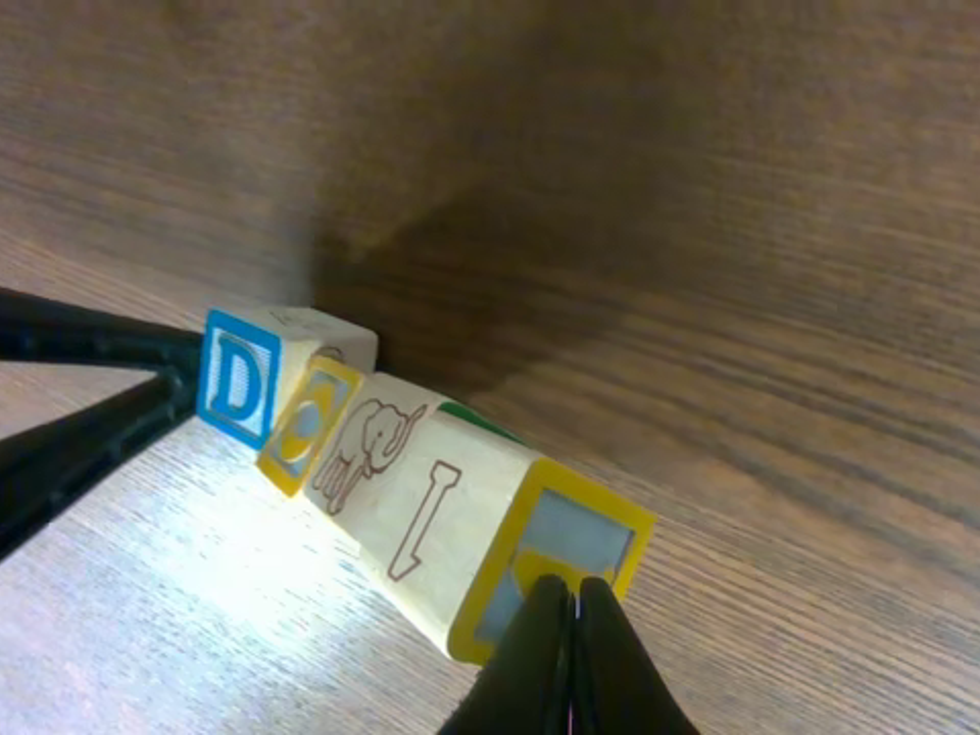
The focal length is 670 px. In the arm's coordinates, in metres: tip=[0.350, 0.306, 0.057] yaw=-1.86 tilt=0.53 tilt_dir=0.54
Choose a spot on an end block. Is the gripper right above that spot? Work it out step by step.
End block: at (454, 535)
Where the gripper would land: (675, 496)
Offset right in the image ≈ -0.015 m
Offset up in the image ≈ 0.010 m (measured in the arm's xy plane; from this camera angle, the point appears below the landing spot)
Image right, in the arm's axes = (cos(yaw), sin(yaw)) = (cos(-1.86), sin(-1.86)) = (-0.285, -0.958)
Image up, in the arm's axes = (-sin(yaw), cos(yaw)) = (0.958, -0.285)
Move = offset right * image right + offset up * image up = -0.015 * (-0.285, -0.958) + 0.010 * (0.958, -0.285) = (0.014, 0.012) m
New position = tip + move = (0.350, 0.306) + (0.014, 0.012) = (0.364, 0.318) m
Length of the move = sqrt(0.014^2 + 0.012^2) = 0.018 m
Lined up (within 0.02 m)? 0.018 < 0.02, so yes
